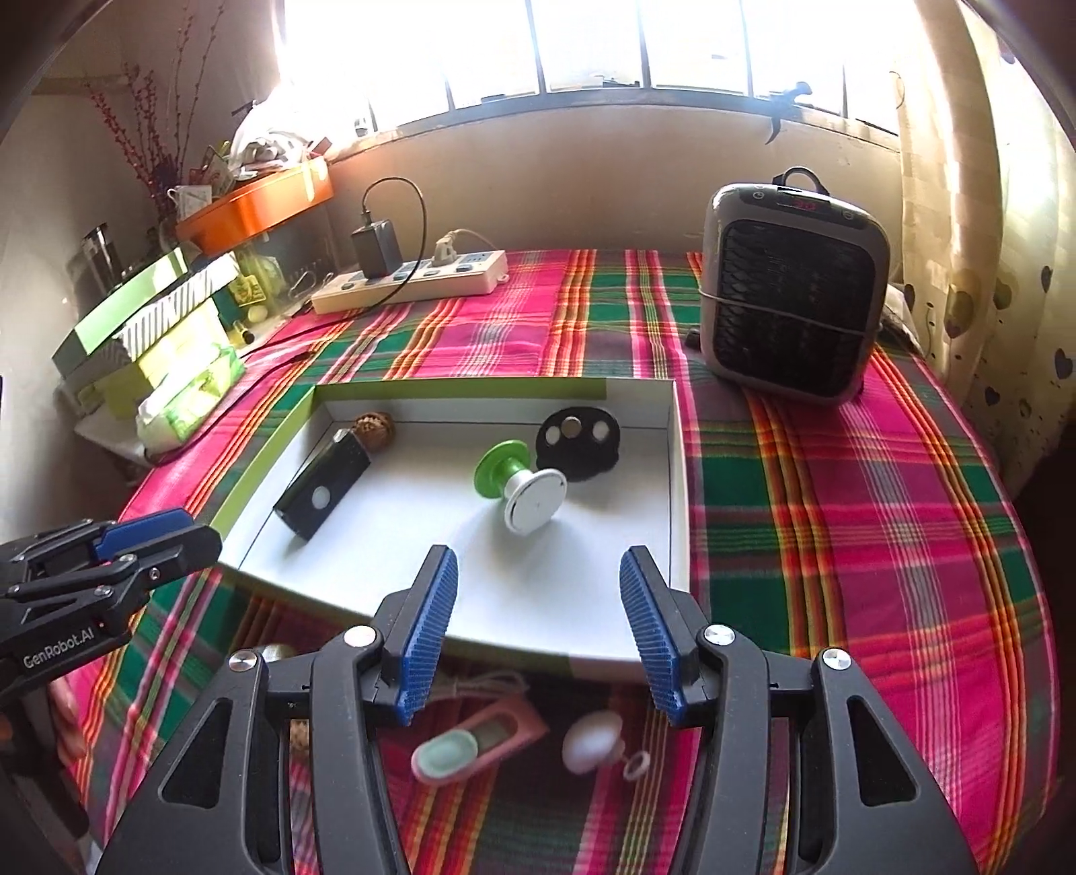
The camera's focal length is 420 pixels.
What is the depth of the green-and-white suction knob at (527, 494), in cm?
19.4
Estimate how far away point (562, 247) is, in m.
0.543
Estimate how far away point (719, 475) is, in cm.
20.4
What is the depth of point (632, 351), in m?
0.294
